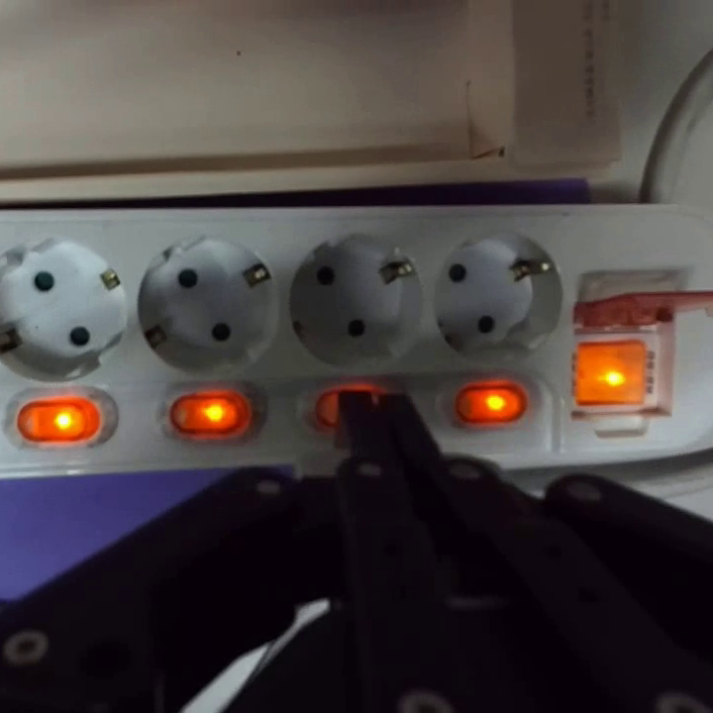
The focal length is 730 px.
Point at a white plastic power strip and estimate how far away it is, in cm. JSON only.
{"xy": [598, 249], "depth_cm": 21.2}
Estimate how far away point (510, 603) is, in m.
0.10
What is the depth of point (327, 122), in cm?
23.4
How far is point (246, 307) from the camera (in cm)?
21.8
